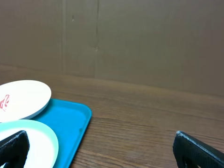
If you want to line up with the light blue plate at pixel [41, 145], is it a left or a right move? Left
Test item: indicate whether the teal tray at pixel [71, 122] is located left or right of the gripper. Left
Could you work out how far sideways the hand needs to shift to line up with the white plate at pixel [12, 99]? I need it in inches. Left 10.1 inches
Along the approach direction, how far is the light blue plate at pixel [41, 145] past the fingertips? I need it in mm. 152 millimetres
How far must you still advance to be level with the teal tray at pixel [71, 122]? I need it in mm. 231 millimetres
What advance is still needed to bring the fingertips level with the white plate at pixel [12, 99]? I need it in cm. 30.6 centimetres
